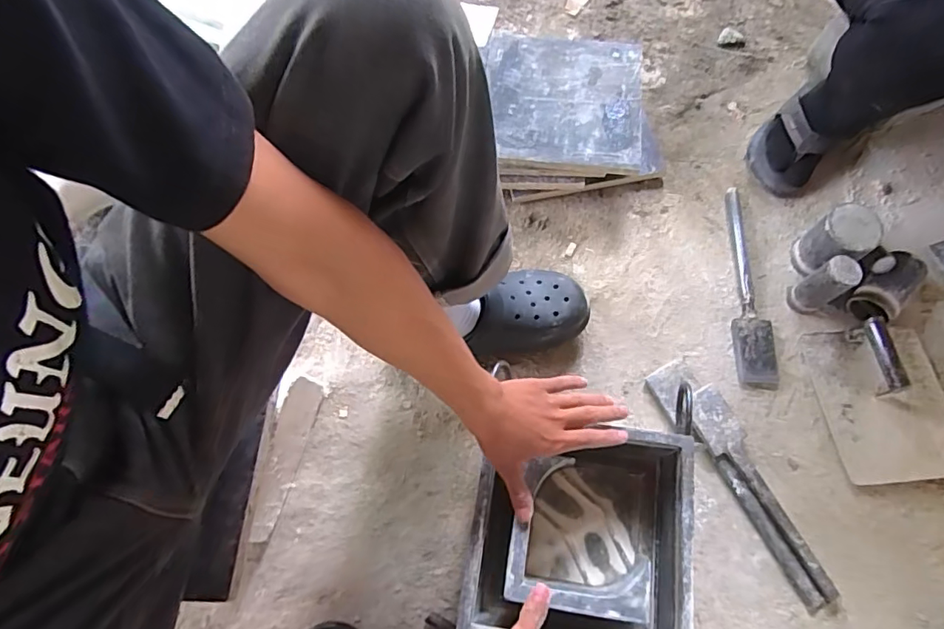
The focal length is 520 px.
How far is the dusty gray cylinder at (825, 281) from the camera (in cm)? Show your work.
Edges: (792, 309), (858, 262)
Actual span ≈ 11.5 cm
Span in the image = √((858 − 792)² + (309 − 262)²) = 81 px
Depth = focal length × actual span / span in the image = 520 × 11.5 / 81 = 73.8 cm
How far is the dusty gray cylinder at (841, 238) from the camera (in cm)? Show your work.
Edges: (791, 262), (879, 218)
Actual span ≈ 14.5 cm
Span in the image = √((879 − 791)² + (262 − 218)²) = 98 px
Depth = focal length × actual span / span in the image = 520 × 14.5 / 98 = 76.9 cm
